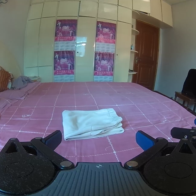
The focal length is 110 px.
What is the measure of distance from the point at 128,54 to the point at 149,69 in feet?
3.851

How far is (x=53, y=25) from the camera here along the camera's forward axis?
1620mm

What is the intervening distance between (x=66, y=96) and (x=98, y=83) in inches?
23.65

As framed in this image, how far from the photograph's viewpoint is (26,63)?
5.718ft

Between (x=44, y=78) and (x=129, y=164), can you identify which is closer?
(x=129, y=164)

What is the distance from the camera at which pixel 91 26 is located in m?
1.794

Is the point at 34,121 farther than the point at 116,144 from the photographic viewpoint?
Yes

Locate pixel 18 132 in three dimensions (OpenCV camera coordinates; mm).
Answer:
(-478, 199, 521)

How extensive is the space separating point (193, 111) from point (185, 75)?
898 mm

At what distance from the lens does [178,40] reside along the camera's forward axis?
2.144 m

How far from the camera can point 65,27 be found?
1.689 metres

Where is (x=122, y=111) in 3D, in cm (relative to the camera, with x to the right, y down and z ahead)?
(17.9, 9.3, 79.9)

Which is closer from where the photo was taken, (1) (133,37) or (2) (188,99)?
(2) (188,99)

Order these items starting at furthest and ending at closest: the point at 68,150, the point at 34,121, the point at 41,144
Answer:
the point at 34,121
the point at 68,150
the point at 41,144

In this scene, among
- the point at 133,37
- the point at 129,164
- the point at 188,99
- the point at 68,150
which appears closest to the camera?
the point at 129,164

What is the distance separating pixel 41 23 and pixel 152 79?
3215 millimetres

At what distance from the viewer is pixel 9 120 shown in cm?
60.0

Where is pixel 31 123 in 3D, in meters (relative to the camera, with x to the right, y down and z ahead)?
(-0.436, 0.162, 0.624)

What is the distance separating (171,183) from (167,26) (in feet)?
12.469

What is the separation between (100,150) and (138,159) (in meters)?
0.395

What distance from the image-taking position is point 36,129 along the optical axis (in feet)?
1.916

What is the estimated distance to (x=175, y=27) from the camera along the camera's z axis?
212.1 cm

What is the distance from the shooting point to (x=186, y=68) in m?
2.041
